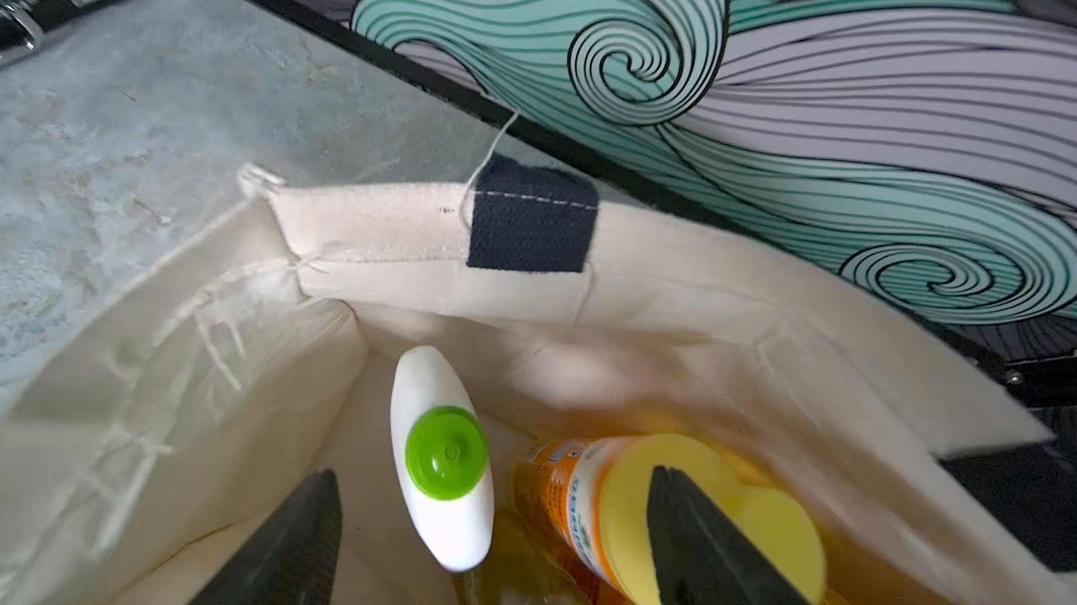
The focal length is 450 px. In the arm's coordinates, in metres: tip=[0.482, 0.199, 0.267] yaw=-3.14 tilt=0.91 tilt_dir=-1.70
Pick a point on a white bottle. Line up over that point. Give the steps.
White bottle: at (440, 438)
Where the gripper would land: (454, 485)
Gap right in the picture ≈ -0.006 m
Gap up in the picture ≈ 0.014 m
Picture right, in the arm's axes = (cos(yaw), sin(yaw)) = (cos(-3.14), sin(-3.14)) = (-1.000, -0.002)
Picture up, in the arm's axes = (-sin(yaw), cos(yaw)) = (0.002, -1.000)
Move = gap right · picture right + gap up · picture up = -0.006 · (-1.000, -0.002) + 0.014 · (0.002, -1.000) = (0.006, -0.014) m
New position = tip + move = (0.482, 0.199) + (0.006, -0.014) = (0.488, 0.185) m
Distance to move = √(0.006² + (-0.014)²) = 0.015 m
Lined up to begin with (within 0.02 m)? 0.015 < 0.02, so yes
